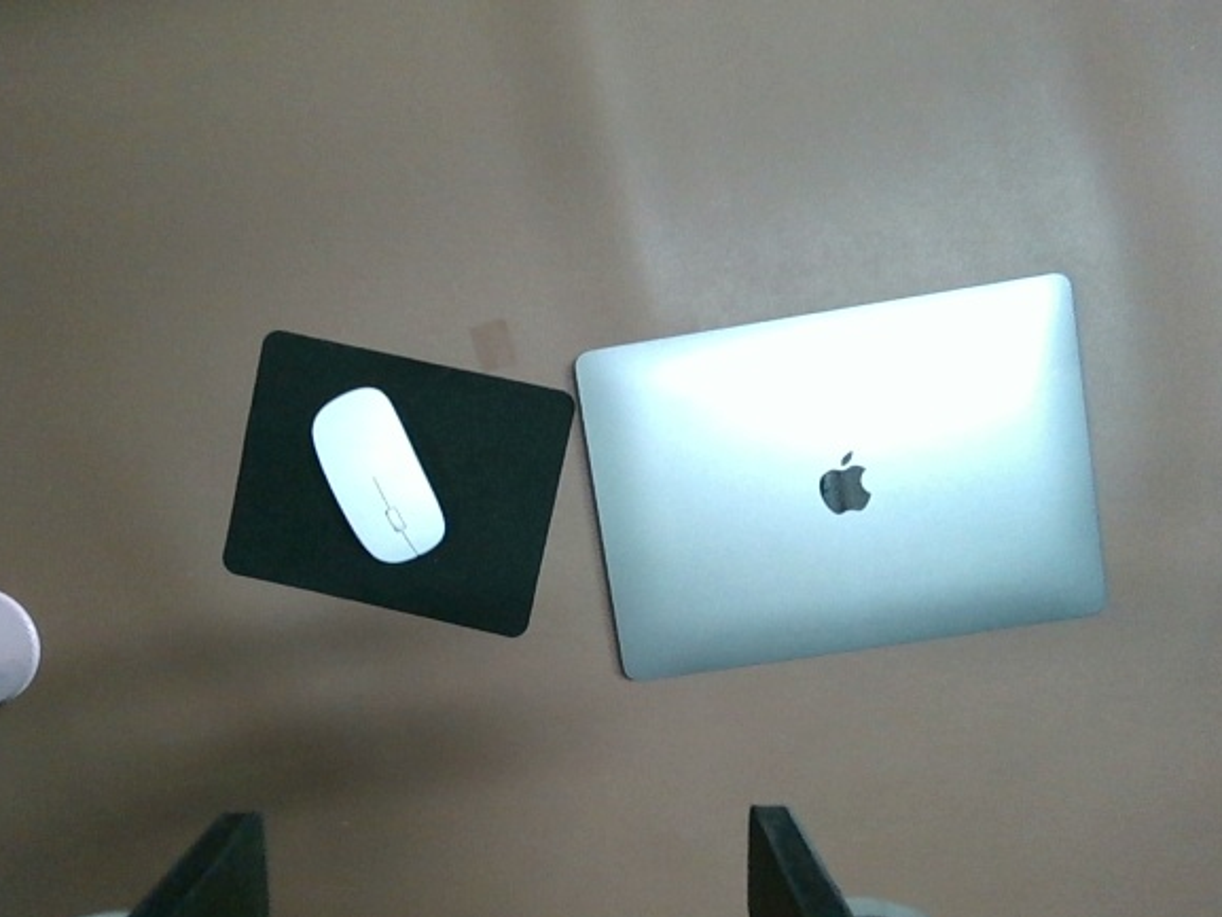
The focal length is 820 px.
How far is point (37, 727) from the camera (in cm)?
55.9
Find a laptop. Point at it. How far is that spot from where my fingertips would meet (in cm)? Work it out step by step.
Where the fingertips would meet: at (512, 827), depth ≈ 16.4 cm
Laptop: at (856, 477), depth ≈ 50.5 cm
Ahead = object depth - fingertip depth = 50.5 - 16.4 = 34.1 cm
Right of the fingertips ≈ 19.1 cm
Down from the fingertips ≈ -8.7 cm
Distance = √(ahead² + right² + down²) = √(34.1² + 19.1² + (-8.7)²) = 40.0 cm
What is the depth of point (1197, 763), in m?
0.513
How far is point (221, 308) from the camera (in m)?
0.528
